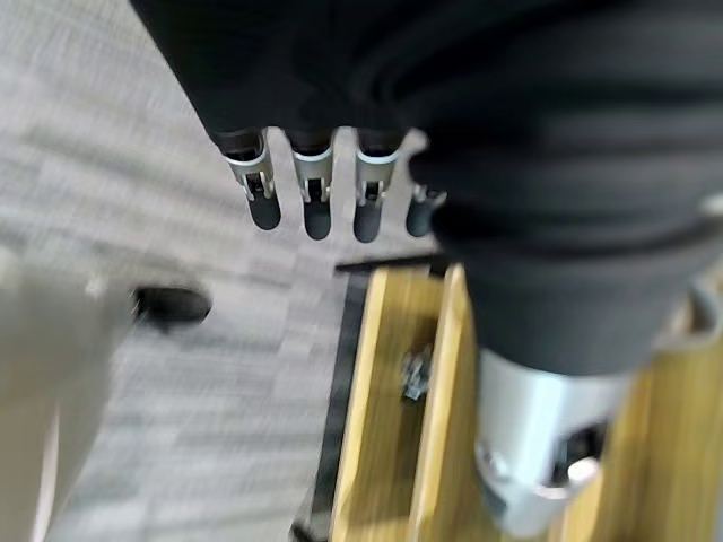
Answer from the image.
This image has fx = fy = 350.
Input: Which of the surface at (420, 495) and the surface at (505, 374) is at the greater distance from the camera?
Output: the surface at (420, 495)
Input: From the surface at (463, 81), how far is the surface at (505, 374), in mm? A rough figure will do.
Output: 46 millimetres
Input: Which of the surface at (306, 194) and the surface at (324, 151) is the camera farther from?
Output: the surface at (306, 194)
